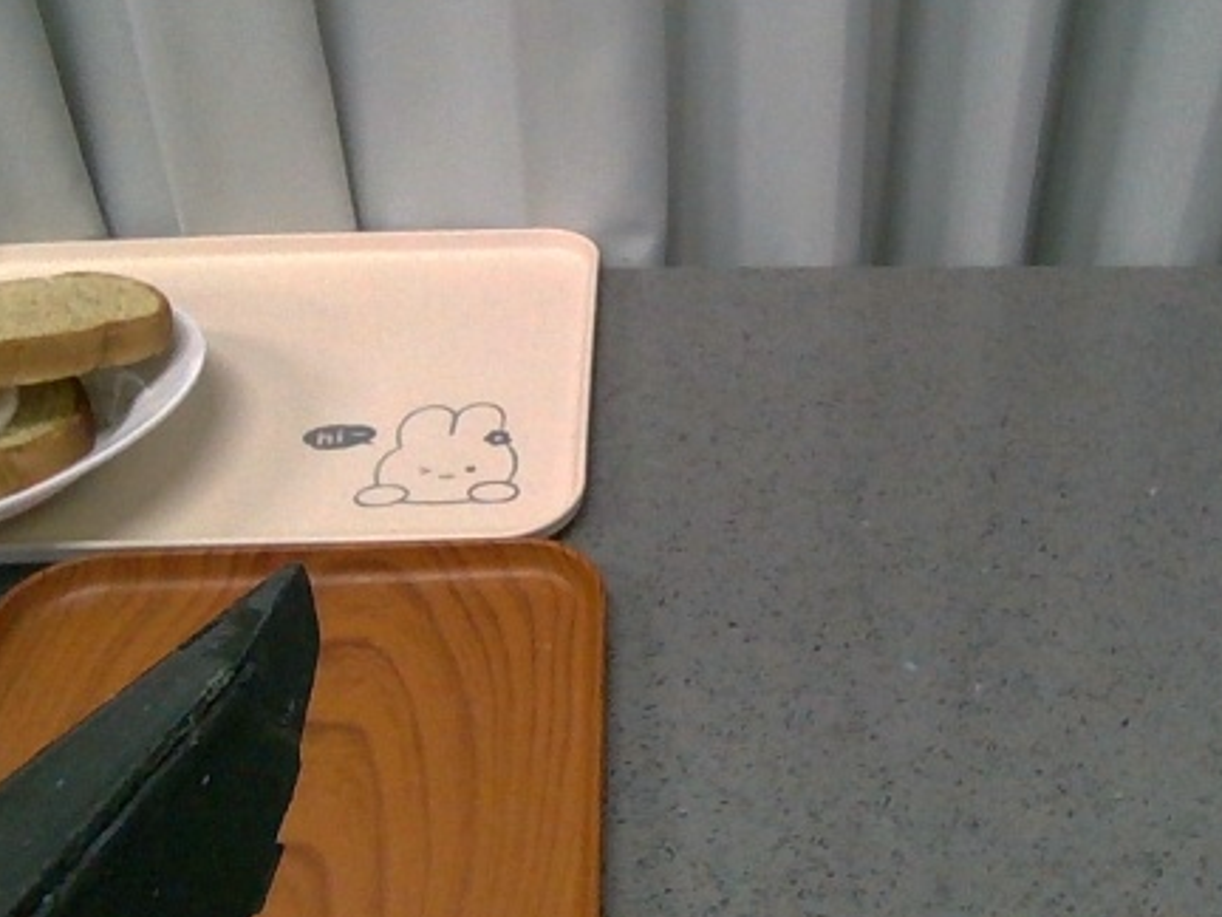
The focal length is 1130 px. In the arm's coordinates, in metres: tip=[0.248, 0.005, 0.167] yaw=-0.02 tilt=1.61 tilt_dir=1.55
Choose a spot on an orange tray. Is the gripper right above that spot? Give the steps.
Orange tray: pixel (355, 779)
Going straight down, the gripper lands: below the image
Error right in the image ≈ -0.111 m
Error up in the image ≈ 0.168 m
Image right, in the arm's axes = (cos(yaw), sin(yaw)) = (cos(-0.02), sin(-0.02)) = (1.000, -0.020)
Image up, in the arm's axes = (-sin(yaw), cos(yaw)) = (0.020, 1.000)
Move = error right × image right + error up × image up = -0.111 × (1.000, -0.020) + 0.168 × (0.020, 1.000) = (-0.108, 0.170) m
Goal = tip + move = (0.248, 0.005) + (-0.108, 0.170) = (0.140, 0.175) m
Distance to move = √((-0.108)² + 0.170²) = 0.201 m
Lined up (within 0.02 m)? 0.201 ≥ 0.02, so no
